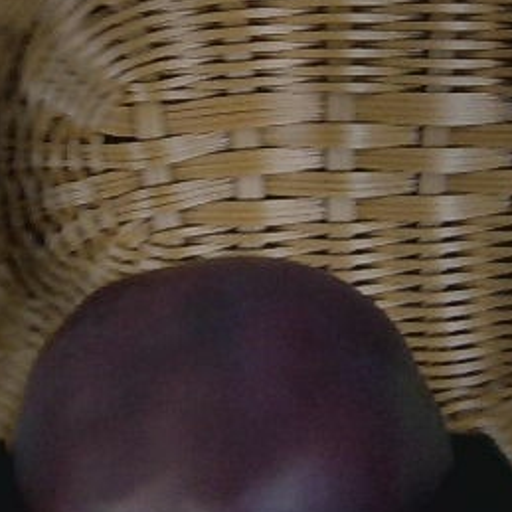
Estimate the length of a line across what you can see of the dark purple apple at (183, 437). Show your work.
Physical span ~ 6.5 cm
Edges: (14, 437), (447, 437)
Span in pixels = 447 - 14 = 433 px
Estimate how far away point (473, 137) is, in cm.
30.8
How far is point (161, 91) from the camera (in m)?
0.296
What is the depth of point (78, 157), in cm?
29.9
